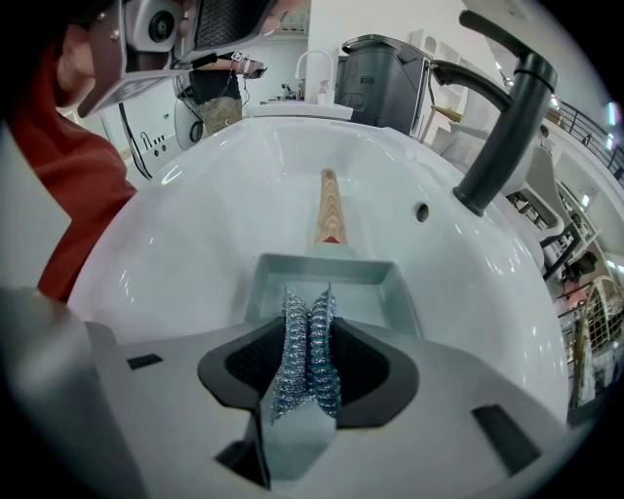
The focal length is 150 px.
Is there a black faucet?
Yes, there is a black faucet beside the white basin.
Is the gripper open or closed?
The gripper is closed or nearly closed.
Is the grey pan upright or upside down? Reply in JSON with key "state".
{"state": "upright"}
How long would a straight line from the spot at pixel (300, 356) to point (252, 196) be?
~216 millimetres.
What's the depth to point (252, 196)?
~209 millimetres.
